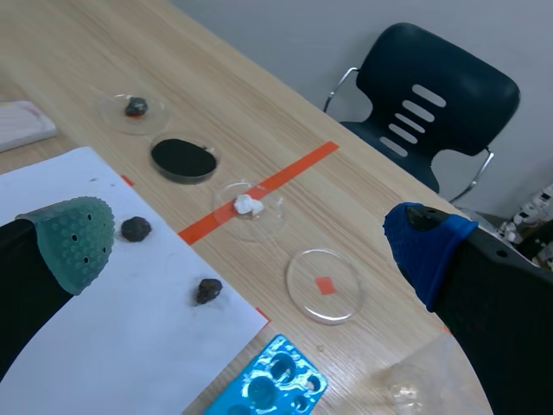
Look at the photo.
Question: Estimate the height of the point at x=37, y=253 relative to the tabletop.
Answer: About 228 millimetres

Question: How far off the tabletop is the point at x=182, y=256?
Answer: About 0 millimetres

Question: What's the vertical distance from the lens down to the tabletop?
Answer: About 312 millimetres

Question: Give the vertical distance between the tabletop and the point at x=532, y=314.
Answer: About 267 millimetres

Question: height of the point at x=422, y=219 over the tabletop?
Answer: About 254 millimetres

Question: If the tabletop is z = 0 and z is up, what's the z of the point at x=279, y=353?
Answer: About 74 millimetres

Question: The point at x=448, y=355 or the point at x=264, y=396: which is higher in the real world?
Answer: The point at x=448, y=355

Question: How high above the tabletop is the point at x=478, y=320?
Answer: About 253 millimetres

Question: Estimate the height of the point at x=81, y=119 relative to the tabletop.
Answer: About 0 millimetres

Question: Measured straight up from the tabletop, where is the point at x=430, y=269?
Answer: About 248 millimetres

